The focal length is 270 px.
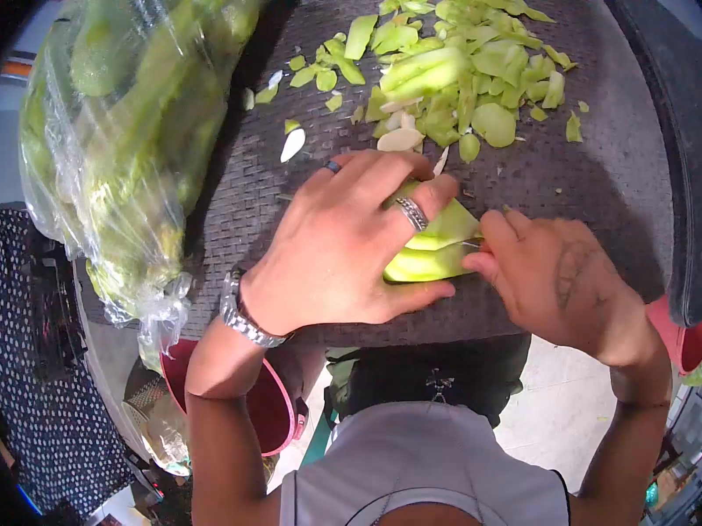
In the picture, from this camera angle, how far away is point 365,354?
0.471 metres

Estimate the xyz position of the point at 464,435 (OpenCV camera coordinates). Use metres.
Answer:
(0.141, 0.225, 0.275)

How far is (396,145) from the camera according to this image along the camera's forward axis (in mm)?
245

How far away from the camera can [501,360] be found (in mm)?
437

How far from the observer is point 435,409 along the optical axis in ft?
1.145

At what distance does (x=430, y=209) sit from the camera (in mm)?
145

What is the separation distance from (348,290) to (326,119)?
19.6cm

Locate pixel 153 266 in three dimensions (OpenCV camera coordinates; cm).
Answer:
(-22.3, 0.5, 24.6)

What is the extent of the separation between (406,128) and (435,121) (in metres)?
0.030

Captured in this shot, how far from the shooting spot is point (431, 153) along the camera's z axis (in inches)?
9.65

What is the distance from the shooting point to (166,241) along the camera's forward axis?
24.0 centimetres

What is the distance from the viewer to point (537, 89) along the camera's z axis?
0.192 metres

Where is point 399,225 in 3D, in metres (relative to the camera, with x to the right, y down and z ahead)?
(0.026, -0.020, 0.147)

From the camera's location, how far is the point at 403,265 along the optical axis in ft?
0.576

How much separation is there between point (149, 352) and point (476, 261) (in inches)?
54.92
